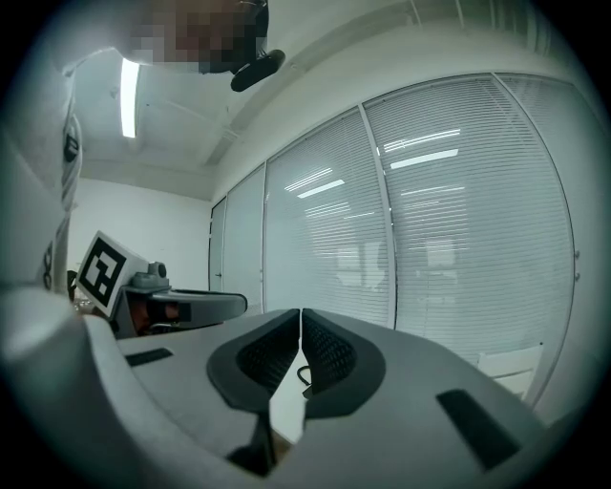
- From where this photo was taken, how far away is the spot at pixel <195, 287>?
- 93.6 in
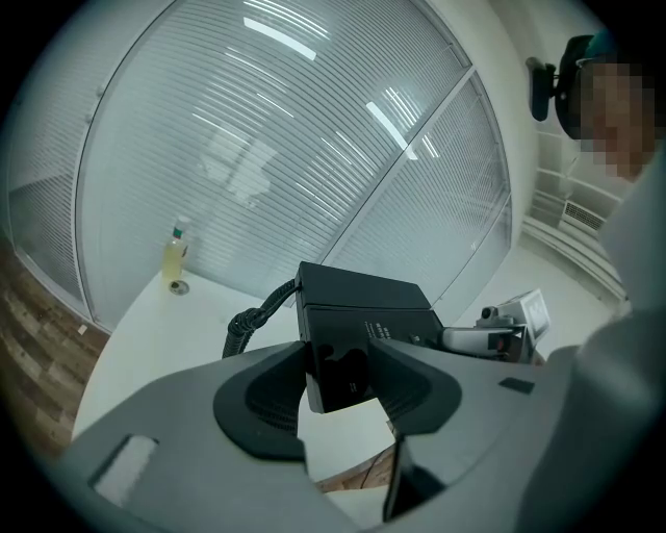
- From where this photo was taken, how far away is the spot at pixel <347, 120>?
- 15.6 in
